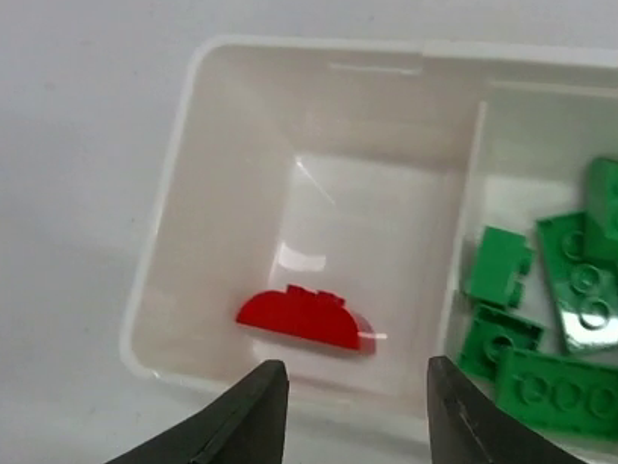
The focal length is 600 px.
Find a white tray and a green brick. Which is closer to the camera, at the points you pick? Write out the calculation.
White tray: at (346, 169), depth ≈ 31.8 cm
Green brick: at (591, 297), depth ≈ 26.5 cm
Comparison: 26.5 < 31.8
Closer to the camera: green brick
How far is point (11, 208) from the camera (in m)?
0.36
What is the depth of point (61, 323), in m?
0.34
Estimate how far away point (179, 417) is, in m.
0.32
